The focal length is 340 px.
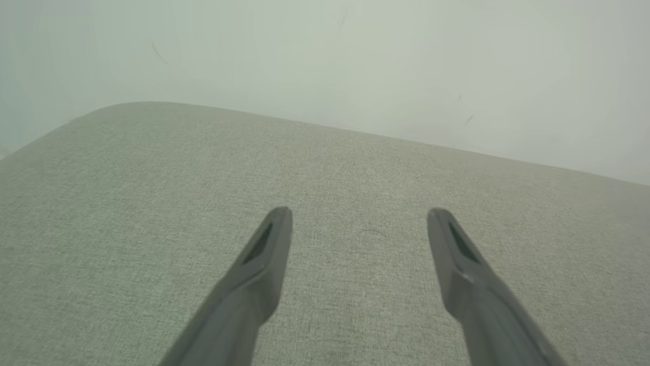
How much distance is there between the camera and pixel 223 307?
72mm

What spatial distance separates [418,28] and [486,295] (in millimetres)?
597

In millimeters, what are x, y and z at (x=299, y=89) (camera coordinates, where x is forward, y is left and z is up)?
(644, 46, 174)

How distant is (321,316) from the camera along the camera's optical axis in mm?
207

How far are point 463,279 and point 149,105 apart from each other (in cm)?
51.7

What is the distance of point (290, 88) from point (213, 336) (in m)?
0.61

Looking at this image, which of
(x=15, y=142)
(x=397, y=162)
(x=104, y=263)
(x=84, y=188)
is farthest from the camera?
(x=15, y=142)

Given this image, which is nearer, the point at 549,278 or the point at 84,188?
the point at 549,278

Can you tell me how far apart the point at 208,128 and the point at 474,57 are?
467 mm

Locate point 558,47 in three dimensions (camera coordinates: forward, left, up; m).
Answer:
(0.568, -0.411, 0.240)

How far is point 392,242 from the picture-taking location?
0.27 meters

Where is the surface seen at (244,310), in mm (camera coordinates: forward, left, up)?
(74, 18, -29)

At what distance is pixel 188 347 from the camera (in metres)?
0.06

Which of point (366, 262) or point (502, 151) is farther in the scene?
point (502, 151)

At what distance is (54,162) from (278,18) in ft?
1.34

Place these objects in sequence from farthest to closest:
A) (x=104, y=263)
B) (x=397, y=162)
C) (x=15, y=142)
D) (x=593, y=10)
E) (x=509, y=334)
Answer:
(x=15, y=142), (x=593, y=10), (x=397, y=162), (x=104, y=263), (x=509, y=334)

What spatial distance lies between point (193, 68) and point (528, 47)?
60.1 centimetres

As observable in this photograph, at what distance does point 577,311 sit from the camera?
0.23 meters

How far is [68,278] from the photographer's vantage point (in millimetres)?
213

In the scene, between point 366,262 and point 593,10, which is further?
point 593,10

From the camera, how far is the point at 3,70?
662mm

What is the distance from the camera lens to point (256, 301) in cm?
8.0

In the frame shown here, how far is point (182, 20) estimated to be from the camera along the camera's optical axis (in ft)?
1.97
